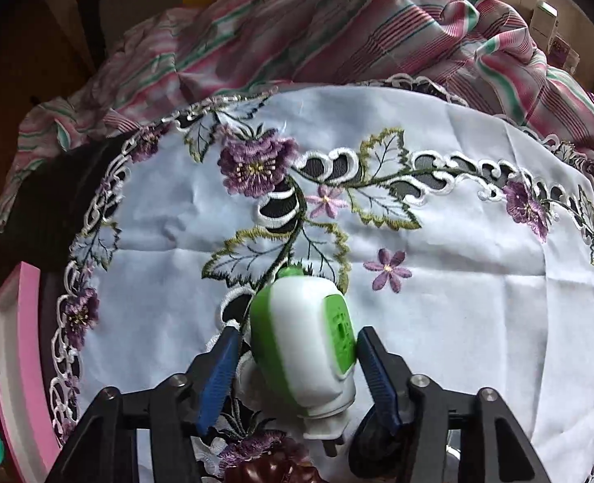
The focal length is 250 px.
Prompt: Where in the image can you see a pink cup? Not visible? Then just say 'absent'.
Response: absent

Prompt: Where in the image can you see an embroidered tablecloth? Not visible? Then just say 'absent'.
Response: (447,305)

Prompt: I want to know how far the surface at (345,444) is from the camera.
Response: Approximately 10.7cm.

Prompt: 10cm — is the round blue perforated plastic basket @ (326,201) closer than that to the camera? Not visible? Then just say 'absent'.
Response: absent

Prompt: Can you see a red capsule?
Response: No.

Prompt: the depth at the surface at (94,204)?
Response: Approximately 20.1cm.

